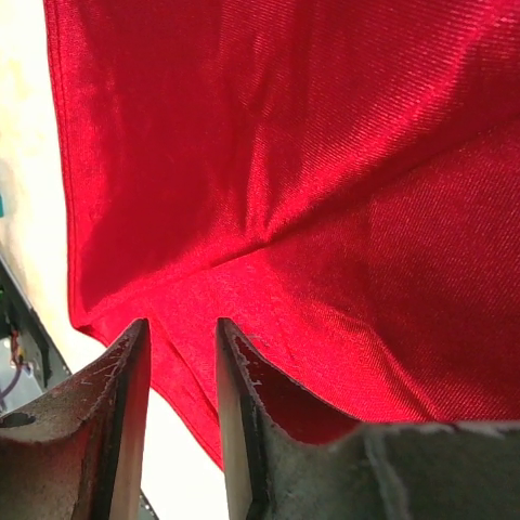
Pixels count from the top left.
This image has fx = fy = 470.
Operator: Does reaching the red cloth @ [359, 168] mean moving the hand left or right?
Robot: That's right.
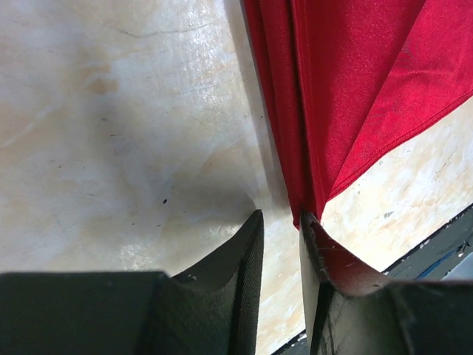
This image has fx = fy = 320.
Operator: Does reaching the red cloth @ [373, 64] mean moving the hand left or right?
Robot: That's right.
